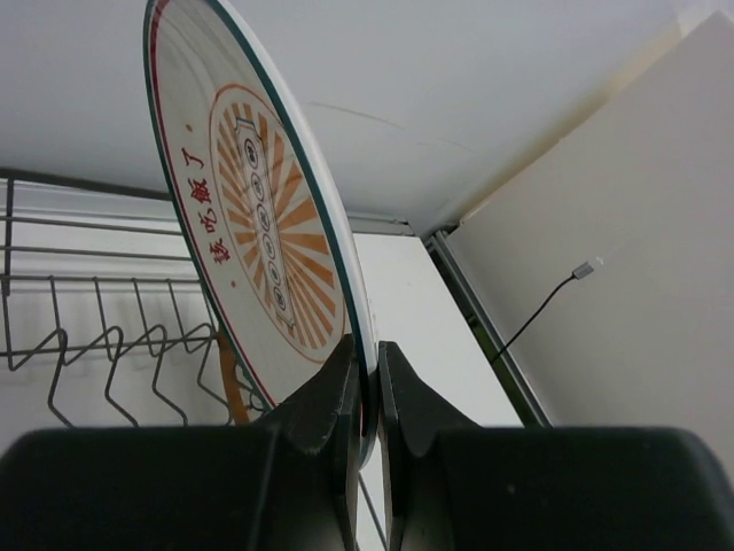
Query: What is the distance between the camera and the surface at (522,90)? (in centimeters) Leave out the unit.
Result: 70.3
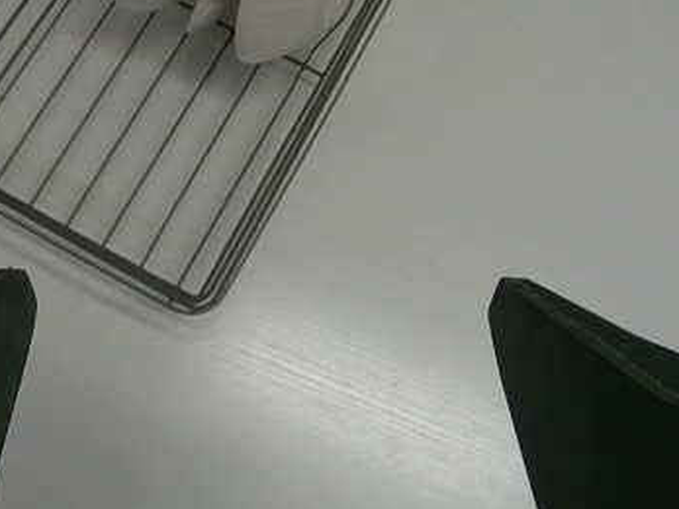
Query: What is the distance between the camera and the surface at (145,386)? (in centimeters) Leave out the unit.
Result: 53.4
